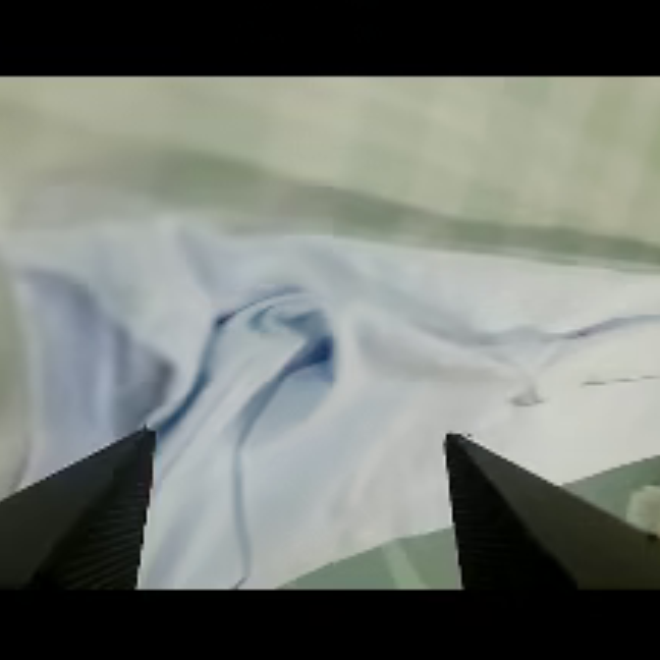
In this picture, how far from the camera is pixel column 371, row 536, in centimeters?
It's 39.6 cm away.
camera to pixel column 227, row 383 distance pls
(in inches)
I'd say 11.0 in.
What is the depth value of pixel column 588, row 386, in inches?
It's 19.8 in away.
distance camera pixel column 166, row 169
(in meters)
It's about 0.226 m away.
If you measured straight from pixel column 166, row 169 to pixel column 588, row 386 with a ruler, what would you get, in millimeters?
approx 368 mm
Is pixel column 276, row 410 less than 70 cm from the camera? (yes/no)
yes
